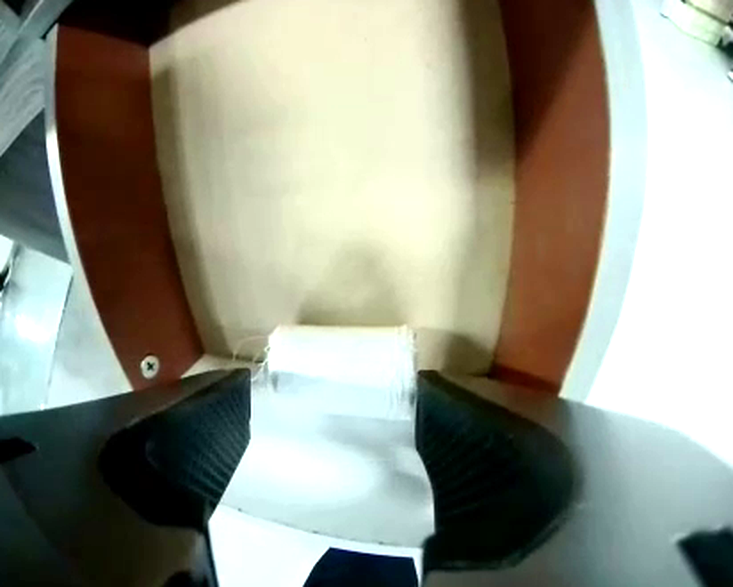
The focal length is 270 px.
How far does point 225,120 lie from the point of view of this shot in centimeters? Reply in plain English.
Close to 8.6 cm.
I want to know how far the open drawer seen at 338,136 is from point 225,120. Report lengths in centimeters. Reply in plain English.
About 5.1 cm.
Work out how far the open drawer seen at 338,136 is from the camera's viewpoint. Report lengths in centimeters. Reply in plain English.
Approximately 8.9 cm.
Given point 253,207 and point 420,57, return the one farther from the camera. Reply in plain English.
Point 253,207 lies farther out.
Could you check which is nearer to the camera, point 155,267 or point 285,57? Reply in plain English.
That would be point 285,57.
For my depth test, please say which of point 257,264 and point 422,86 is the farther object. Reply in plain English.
That's point 257,264.
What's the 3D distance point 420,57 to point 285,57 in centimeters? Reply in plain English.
Somewhere around 5.3 cm.
